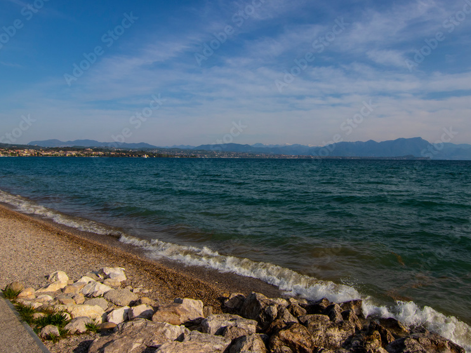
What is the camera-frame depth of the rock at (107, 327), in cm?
561.7
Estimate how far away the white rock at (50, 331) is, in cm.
505.9
